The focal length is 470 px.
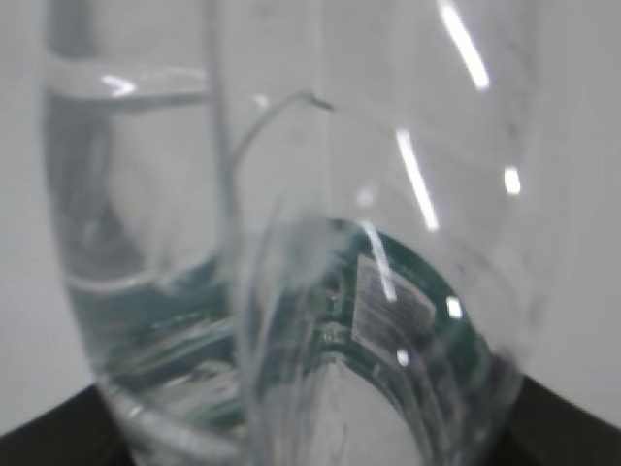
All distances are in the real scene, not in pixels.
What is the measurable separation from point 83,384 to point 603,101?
1.199 ft

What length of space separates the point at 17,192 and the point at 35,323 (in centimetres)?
7.0

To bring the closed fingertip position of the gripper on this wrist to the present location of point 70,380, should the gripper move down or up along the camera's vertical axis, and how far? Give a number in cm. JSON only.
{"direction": "down", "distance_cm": 7.2}

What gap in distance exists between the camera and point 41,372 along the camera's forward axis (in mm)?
258

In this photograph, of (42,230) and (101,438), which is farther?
(42,230)

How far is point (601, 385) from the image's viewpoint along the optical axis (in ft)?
0.912

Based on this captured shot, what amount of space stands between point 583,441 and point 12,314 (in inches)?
10.00

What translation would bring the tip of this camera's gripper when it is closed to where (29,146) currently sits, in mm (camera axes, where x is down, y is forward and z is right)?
(-62, 130, -147)

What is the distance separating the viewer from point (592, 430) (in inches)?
2.60

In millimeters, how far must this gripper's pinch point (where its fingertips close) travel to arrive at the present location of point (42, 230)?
201

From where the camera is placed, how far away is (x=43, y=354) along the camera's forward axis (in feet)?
0.852

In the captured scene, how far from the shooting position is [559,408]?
2.87 inches

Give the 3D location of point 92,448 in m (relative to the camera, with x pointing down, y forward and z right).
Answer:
(0.030, 0.062, -0.028)

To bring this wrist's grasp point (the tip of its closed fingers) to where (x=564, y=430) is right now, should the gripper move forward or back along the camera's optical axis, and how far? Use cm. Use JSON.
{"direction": "back", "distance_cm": 5.5}

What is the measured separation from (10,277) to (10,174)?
50 mm

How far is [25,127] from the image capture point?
247 mm

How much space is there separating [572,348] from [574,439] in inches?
10.14

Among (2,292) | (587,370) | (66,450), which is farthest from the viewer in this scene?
(587,370)

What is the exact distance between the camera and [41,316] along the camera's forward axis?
0.258 m

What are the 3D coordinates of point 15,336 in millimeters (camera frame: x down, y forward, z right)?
(60, 238, -148)

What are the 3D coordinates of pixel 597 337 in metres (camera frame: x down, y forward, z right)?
(0.071, 0.280, 0.166)

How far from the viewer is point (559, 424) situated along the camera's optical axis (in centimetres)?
6.8

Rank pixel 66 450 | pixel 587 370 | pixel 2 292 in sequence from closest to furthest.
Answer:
pixel 66 450, pixel 2 292, pixel 587 370

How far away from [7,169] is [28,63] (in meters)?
0.059

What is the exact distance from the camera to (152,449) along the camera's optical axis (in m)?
0.075

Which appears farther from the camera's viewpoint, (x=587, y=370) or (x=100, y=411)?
(x=587, y=370)
